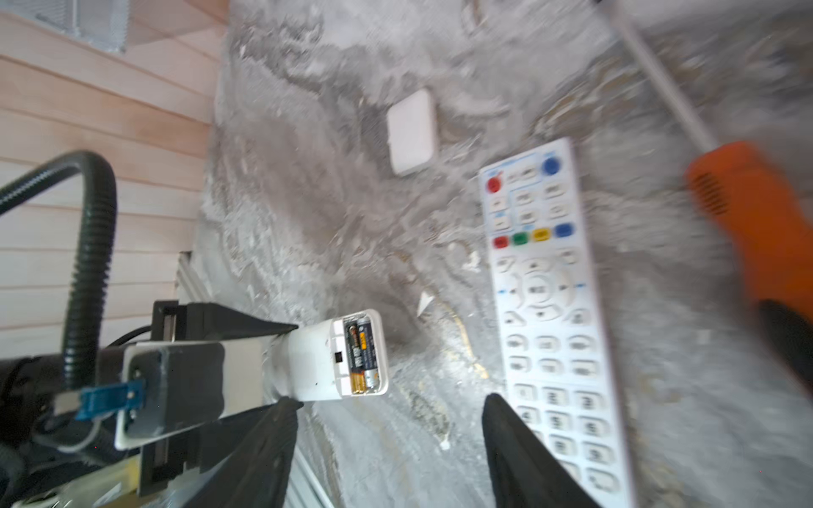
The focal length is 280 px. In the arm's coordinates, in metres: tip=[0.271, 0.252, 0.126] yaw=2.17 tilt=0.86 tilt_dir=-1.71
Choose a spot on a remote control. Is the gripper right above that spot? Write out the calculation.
Remote control: at (554, 343)
Where the gripper would land: (500, 344)
Offset right in the image ~ 0.036 m
Offset up in the image ~ 0.010 m
Image right, in the arm's axes = (cos(yaw), sin(yaw)) = (cos(2.17), sin(2.17)) = (-0.564, 0.826)
Image up, in the arm's axes = (-sin(yaw), cos(yaw)) = (-0.826, -0.564)
Move = offset right * image right + offset up * image up = 0.036 * (-0.564, 0.826) + 0.010 * (-0.826, -0.564) = (-0.029, 0.024) m
New position = tip + move = (0.271, 0.252) + (-0.029, 0.024) = (0.242, 0.276) m
Length of the move = sqrt((-0.029)**2 + 0.024**2) = 0.038 m
Lined up (within 0.02 m)? 0.038 >= 0.02, so no
